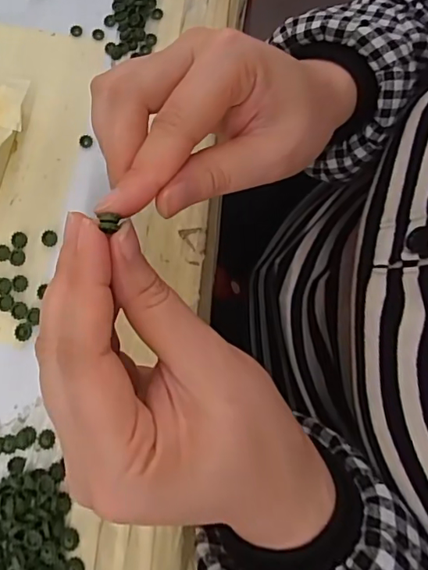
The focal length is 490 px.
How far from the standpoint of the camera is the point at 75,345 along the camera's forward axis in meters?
0.16

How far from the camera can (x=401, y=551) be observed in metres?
0.23

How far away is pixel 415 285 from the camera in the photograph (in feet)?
0.78

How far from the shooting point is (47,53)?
0.911ft

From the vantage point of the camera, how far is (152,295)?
0.18m

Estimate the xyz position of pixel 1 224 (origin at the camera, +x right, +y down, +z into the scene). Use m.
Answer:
(-0.120, -0.033, 0.264)

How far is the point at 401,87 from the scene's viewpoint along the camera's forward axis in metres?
0.26

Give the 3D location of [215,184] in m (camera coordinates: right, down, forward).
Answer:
(0.000, -0.040, 0.192)

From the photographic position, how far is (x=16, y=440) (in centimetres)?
26.1

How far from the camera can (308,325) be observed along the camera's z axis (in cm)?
35.8

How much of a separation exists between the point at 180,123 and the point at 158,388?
9.3cm

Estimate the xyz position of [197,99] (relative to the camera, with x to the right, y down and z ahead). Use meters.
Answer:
(-0.006, -0.069, 0.175)

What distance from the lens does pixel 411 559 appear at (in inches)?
8.91

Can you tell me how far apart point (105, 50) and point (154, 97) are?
14.2cm
